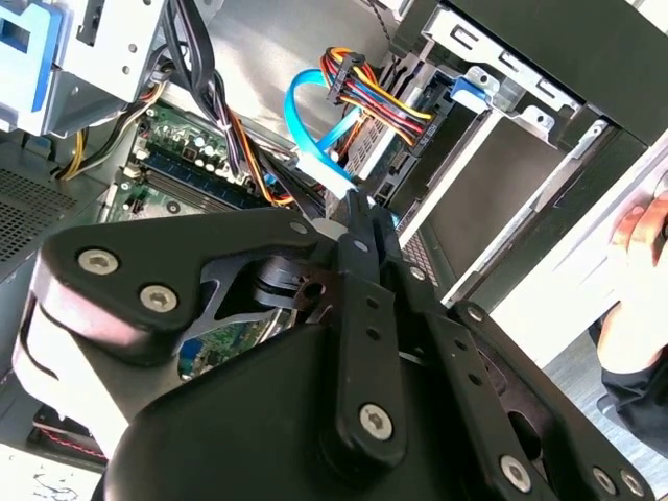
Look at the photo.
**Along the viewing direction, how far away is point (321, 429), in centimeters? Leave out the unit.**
6.4

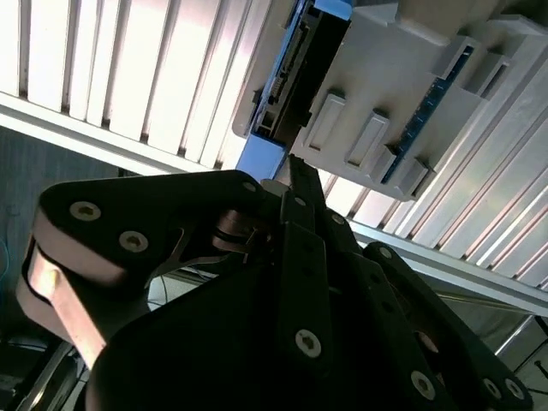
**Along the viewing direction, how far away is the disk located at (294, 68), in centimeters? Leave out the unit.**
16.5

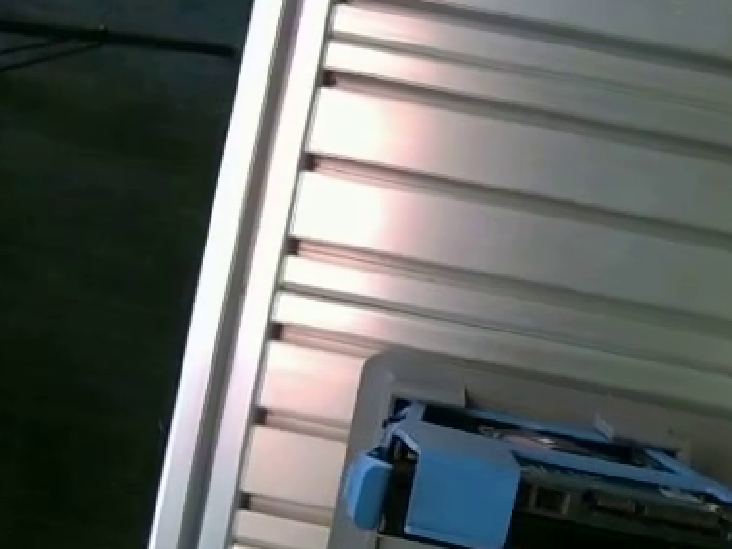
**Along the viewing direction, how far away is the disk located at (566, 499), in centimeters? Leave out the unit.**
19.0

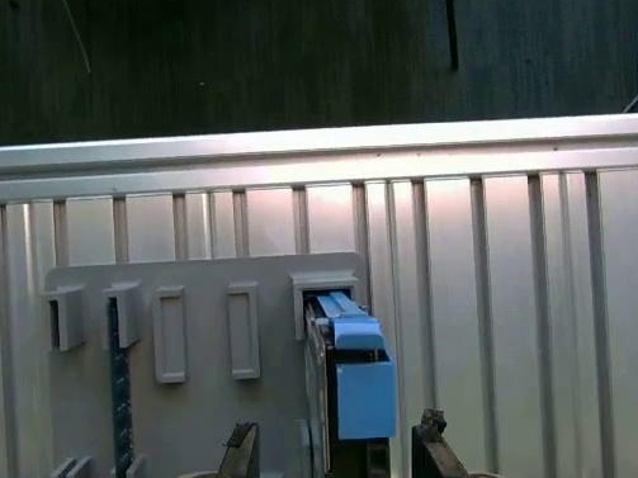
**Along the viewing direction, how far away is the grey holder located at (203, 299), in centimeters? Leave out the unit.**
31.9

